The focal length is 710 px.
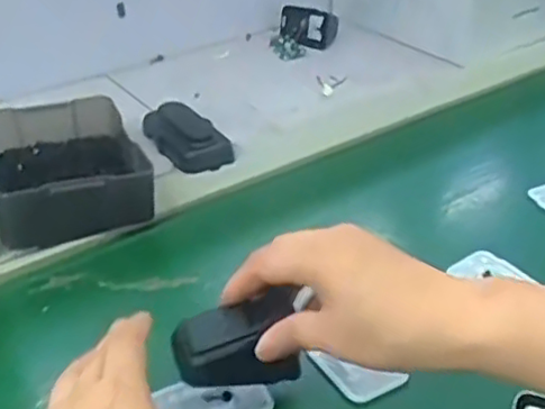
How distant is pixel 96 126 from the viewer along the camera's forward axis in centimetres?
65.4

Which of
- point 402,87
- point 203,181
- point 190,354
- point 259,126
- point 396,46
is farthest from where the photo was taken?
point 396,46

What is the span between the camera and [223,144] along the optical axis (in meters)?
0.628

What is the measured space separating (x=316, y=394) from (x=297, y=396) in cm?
1.2

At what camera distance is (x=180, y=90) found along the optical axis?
762 millimetres

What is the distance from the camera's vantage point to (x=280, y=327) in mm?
366

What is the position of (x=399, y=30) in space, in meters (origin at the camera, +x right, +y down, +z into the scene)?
(0.151, -0.207, 0.843)

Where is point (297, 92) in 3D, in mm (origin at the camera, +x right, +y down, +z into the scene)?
(26, -115, 733)

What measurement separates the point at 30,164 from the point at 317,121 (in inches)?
10.44

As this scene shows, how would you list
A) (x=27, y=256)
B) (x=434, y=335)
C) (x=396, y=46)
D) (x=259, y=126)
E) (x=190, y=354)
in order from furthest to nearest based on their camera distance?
(x=396, y=46) → (x=259, y=126) → (x=27, y=256) → (x=190, y=354) → (x=434, y=335)

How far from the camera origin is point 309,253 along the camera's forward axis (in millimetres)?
336

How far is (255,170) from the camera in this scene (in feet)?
2.040

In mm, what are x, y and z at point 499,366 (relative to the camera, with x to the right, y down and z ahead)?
(95, 68, 295)

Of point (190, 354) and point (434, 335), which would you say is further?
point (190, 354)

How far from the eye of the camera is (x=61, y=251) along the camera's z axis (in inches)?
20.66

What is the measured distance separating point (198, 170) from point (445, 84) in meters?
0.312

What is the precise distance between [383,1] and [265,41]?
0.149 meters

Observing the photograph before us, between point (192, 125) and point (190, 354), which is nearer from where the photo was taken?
point (190, 354)

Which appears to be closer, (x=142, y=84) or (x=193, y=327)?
(x=193, y=327)

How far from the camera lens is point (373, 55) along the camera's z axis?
81.9cm

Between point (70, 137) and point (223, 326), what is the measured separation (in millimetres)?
338

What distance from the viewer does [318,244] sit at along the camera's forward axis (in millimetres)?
334

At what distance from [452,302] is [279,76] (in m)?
0.513
